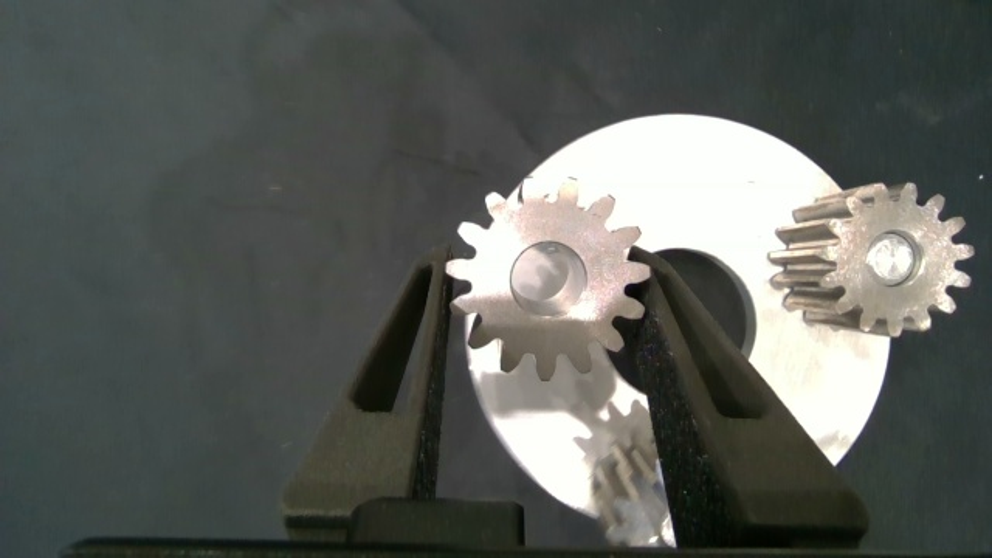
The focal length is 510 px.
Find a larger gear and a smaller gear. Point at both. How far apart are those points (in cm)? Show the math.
Larger gear: at (552, 316), depth: about 10.4 cm
Smaller gear: at (870, 256), depth: about 14.6 cm
Offset across the image: about 9.9 cm
Depth offset = 14.6 - 10.4 = 4.2 cm
Distance = sqrt(offset across the image^2 + depth offset^2) = sqrt(9.9^2 + 4.2^2) = 10.8 cm
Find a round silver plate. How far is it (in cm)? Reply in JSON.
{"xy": [707, 183], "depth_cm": 16.9}
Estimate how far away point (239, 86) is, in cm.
17.6
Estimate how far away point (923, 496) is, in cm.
17.1
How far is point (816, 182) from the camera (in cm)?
16.9
